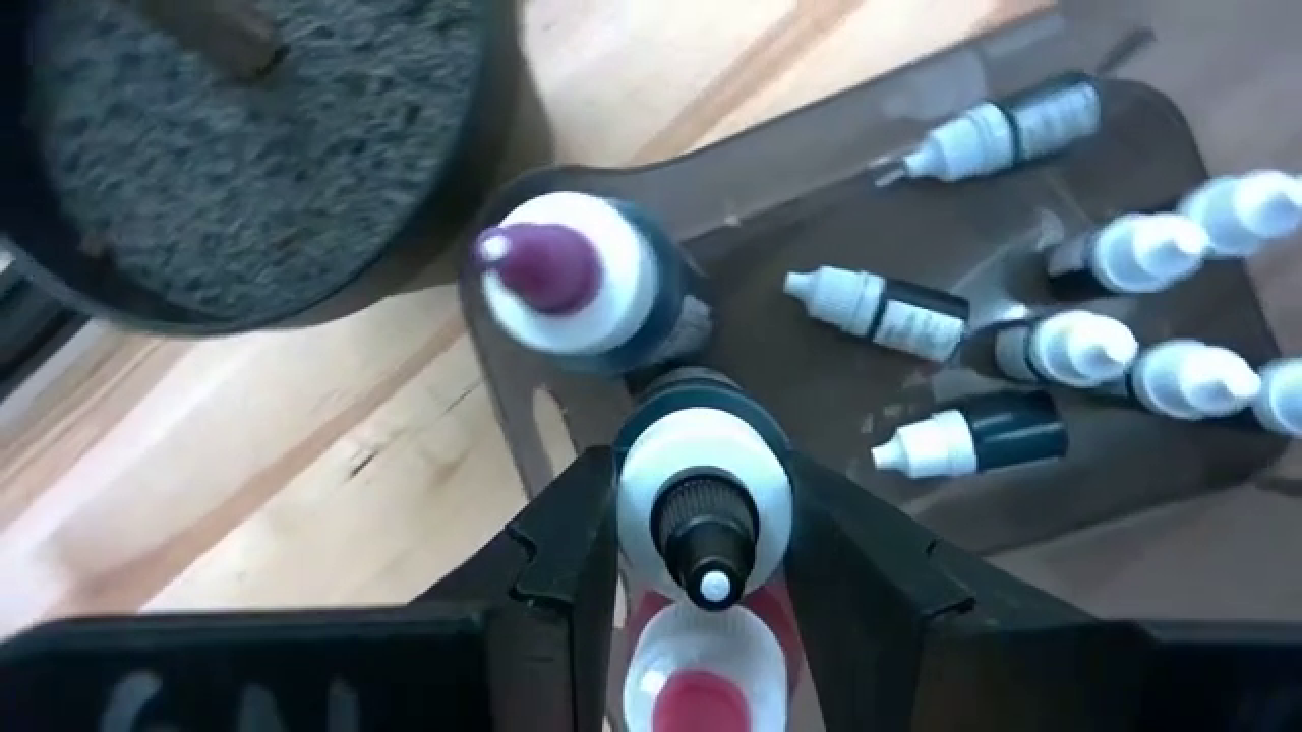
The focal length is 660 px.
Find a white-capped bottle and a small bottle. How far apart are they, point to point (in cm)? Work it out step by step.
White-capped bottle: pixel (1073, 348), depth ~ 15.6 cm
Small bottle: pixel (888, 312), depth ~ 17.7 cm
Gap across the image ~ 3.8 cm
Depth gap = 17.7 - 15.6 = 2.1 cm
Straight-line distance = sqrt(gap across the image**2 + depth gap**2) = sqrt(3.8**2 + 2.1**2) = 4.3 cm
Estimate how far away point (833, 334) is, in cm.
19.9
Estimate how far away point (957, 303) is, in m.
0.18
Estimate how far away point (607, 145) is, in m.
0.21
